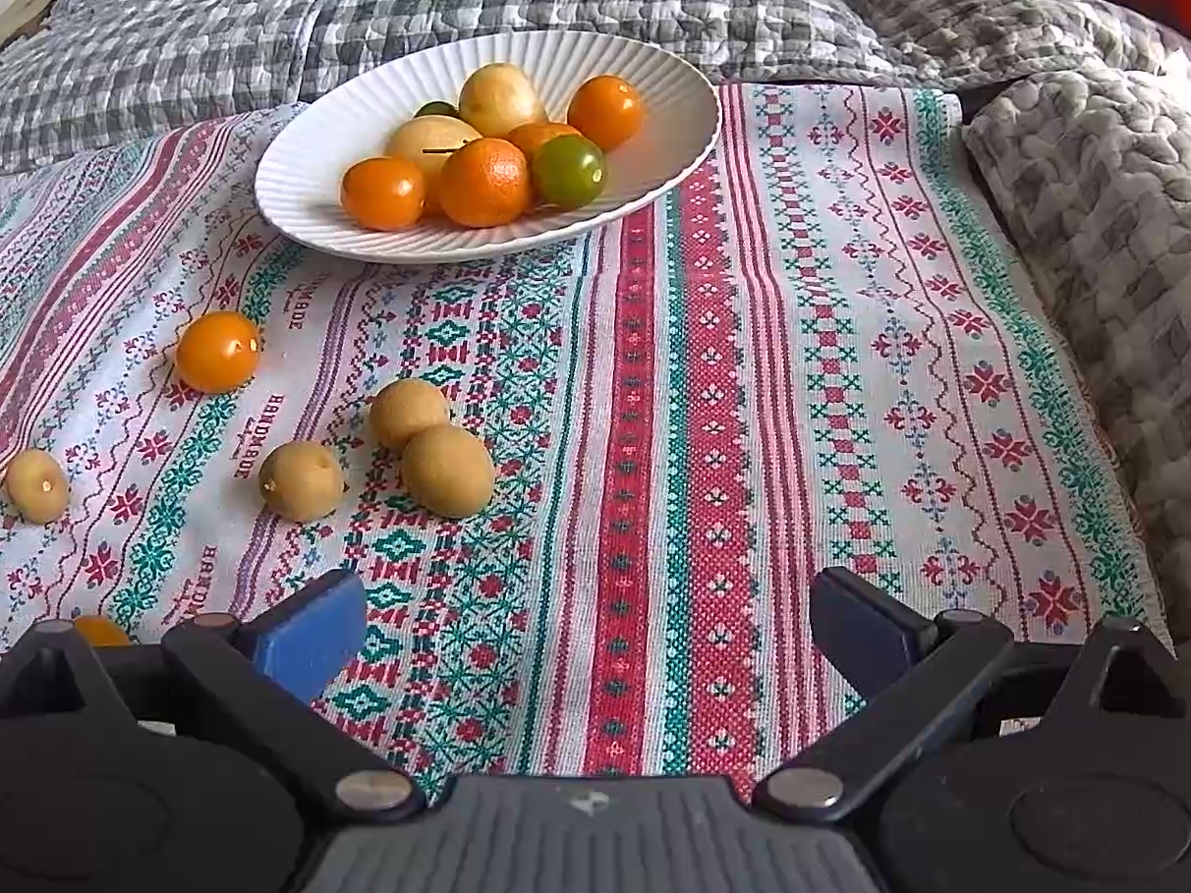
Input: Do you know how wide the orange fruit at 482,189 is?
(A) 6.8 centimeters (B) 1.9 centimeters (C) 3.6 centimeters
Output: C
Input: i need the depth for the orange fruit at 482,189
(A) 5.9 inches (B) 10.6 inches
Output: B
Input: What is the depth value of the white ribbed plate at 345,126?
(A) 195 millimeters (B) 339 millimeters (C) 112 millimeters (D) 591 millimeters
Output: B
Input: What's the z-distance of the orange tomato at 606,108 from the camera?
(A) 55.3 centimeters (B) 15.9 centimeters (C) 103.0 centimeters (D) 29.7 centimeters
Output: D
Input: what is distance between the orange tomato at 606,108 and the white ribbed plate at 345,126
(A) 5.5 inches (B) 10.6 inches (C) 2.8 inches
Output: A
